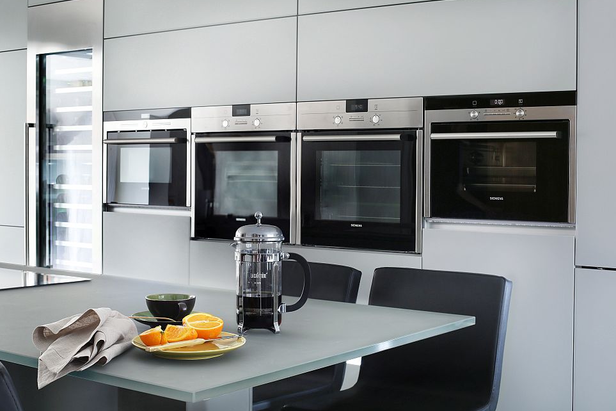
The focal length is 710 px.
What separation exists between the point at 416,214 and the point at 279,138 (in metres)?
0.85

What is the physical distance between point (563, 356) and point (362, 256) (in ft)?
3.29

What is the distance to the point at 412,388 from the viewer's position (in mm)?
2086

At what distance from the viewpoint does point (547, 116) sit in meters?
2.97

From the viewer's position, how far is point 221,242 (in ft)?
12.7

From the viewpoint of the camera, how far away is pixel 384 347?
1456mm

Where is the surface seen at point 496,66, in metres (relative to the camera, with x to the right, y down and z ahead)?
(0.82, -0.60, 3.08)

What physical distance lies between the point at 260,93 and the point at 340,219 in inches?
32.4

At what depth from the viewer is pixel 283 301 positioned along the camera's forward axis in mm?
2031

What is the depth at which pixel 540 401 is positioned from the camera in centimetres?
296

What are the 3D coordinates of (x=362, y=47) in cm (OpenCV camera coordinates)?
(26, -76, 343)

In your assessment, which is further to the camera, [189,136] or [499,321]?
[189,136]

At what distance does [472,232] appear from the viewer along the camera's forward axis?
312 centimetres

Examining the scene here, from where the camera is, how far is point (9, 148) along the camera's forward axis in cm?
485

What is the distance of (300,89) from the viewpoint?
3.61 metres

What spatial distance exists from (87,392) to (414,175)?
1940 millimetres

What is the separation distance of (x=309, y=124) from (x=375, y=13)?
2.05 feet

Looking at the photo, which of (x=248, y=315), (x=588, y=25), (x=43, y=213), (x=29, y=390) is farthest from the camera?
(x=43, y=213)

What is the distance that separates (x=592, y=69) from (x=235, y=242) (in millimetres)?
1922

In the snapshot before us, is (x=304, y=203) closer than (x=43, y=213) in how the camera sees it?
Yes

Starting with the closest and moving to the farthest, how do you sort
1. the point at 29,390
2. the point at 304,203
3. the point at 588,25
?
the point at 29,390 < the point at 588,25 < the point at 304,203

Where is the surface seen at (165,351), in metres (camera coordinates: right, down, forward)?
(-0.26, 0.26, 1.28)

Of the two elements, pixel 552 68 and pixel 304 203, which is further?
pixel 304 203
